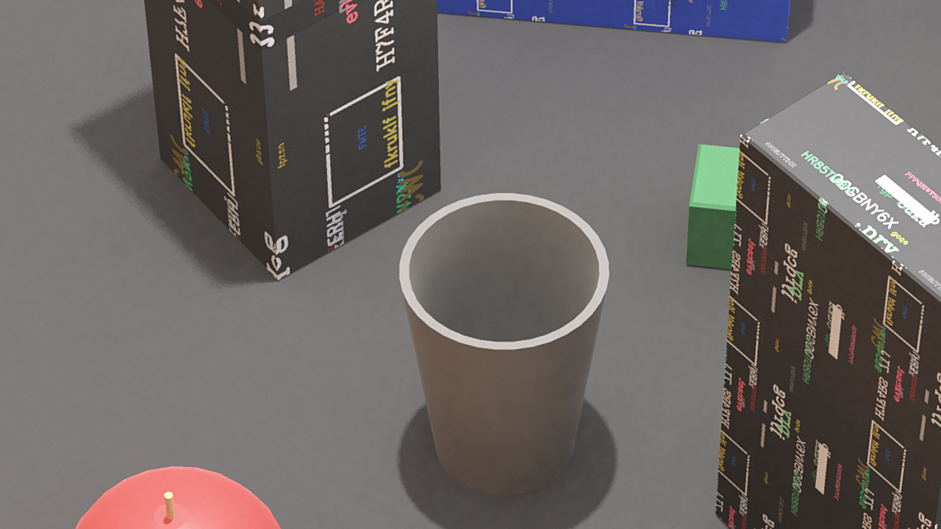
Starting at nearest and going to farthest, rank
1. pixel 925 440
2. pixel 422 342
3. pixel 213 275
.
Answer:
pixel 925 440, pixel 422 342, pixel 213 275

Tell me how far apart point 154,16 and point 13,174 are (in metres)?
0.093

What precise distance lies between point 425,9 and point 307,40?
0.160ft

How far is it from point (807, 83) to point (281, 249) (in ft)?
0.678

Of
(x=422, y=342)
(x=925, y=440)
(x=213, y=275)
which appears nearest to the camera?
(x=925, y=440)

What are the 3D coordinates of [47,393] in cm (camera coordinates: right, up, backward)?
(-14.1, -4.3, -123.4)

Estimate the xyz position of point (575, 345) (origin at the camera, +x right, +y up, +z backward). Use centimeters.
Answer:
(3.2, -2.5, -114.9)

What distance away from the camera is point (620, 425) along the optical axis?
122.3cm

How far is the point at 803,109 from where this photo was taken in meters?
1.072

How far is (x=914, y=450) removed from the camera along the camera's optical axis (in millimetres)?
1074

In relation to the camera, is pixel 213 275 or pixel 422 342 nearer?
pixel 422 342

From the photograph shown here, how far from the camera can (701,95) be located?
1324 millimetres

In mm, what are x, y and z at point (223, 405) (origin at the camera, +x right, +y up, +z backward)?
(-82, -47, -1230)

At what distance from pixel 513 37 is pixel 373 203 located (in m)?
0.106

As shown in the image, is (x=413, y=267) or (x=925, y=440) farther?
(x=413, y=267)

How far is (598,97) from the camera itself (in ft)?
4.344

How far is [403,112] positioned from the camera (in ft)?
4.108

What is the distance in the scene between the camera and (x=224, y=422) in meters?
1.225

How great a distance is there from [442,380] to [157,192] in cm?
17.8

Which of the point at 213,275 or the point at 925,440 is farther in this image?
the point at 213,275

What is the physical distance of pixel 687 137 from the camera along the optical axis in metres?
1.311

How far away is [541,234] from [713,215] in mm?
89

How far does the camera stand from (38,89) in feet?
4.361
